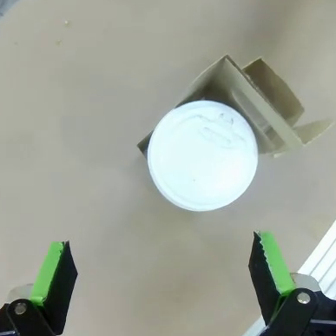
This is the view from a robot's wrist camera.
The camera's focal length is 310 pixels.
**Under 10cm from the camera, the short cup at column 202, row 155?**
No.

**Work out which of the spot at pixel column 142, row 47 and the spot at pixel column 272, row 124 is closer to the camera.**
The spot at pixel column 272, row 124, by the look of it.

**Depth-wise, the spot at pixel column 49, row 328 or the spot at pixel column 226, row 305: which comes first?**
The spot at pixel column 49, row 328 is in front.

